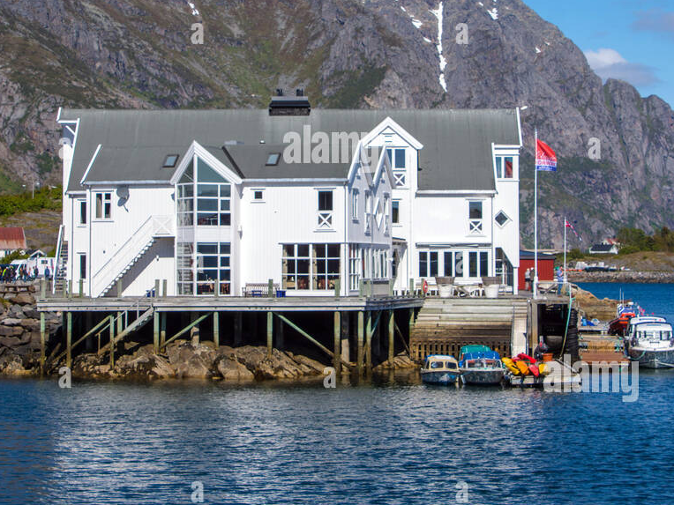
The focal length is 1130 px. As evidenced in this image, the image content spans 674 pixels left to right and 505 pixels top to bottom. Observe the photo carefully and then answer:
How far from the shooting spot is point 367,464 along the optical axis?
36781mm

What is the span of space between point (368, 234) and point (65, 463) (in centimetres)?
2862

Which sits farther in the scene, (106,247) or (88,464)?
(106,247)

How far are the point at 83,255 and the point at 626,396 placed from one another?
30.8m

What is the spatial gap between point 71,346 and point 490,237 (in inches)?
1023

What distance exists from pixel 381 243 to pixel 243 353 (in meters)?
11.8

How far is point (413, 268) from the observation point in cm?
6975

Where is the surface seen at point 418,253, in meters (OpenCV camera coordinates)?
(5.06, 0.05, 70.08)

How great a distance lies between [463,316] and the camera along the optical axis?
62.5 metres

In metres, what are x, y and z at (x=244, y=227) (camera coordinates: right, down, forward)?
(-4.84, -1.30, 59.27)

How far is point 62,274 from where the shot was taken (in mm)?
78162

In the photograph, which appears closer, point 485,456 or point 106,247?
point 485,456

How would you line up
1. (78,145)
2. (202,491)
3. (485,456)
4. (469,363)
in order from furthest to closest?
(78,145)
(469,363)
(485,456)
(202,491)

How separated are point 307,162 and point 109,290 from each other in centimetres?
1269

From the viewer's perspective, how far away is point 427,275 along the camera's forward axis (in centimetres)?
7003

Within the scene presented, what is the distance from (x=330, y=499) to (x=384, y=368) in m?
29.1

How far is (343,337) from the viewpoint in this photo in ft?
193

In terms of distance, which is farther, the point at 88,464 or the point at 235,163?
the point at 235,163

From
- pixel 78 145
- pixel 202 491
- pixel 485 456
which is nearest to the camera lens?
pixel 202 491

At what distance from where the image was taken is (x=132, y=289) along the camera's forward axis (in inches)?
2433

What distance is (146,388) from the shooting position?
53.4 m

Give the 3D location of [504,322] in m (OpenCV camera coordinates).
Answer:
(9.05, 3.76, 61.48)

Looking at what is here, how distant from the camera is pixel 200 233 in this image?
58.6 meters
